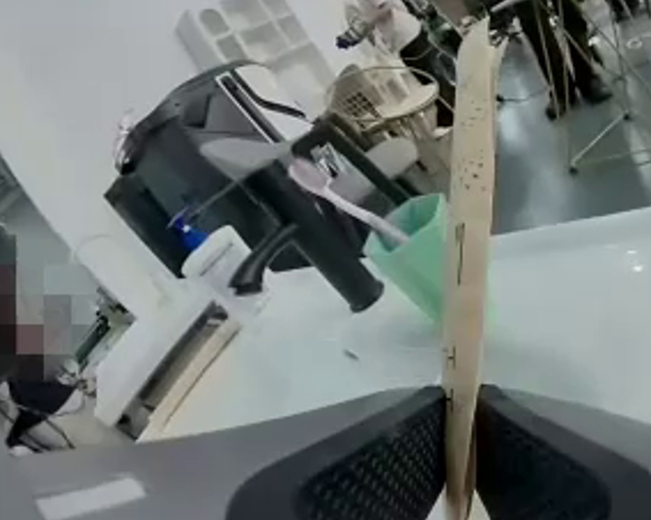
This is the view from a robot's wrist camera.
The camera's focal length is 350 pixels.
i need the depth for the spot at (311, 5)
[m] 3.211
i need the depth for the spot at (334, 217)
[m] 0.921
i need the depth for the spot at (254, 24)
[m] 2.720
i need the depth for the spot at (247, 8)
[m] 2.692
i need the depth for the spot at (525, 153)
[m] 1.343
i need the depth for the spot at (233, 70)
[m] 1.394
